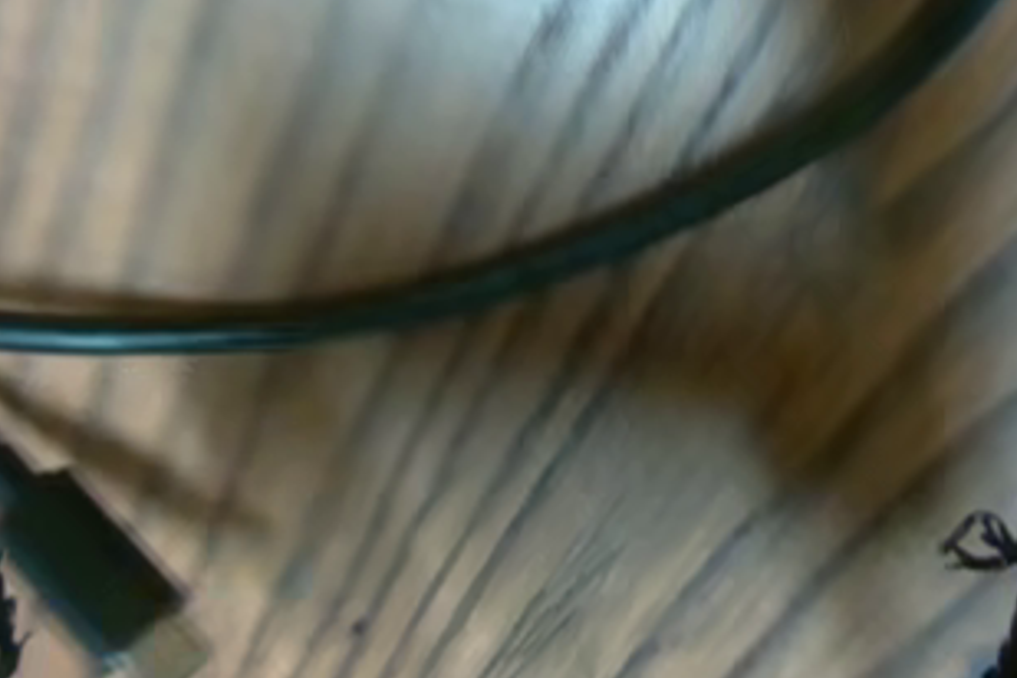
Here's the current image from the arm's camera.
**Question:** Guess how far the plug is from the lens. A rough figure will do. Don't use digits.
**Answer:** One hundred twenty-two millimetres

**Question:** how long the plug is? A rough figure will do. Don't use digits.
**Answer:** Thirty-two millimetres

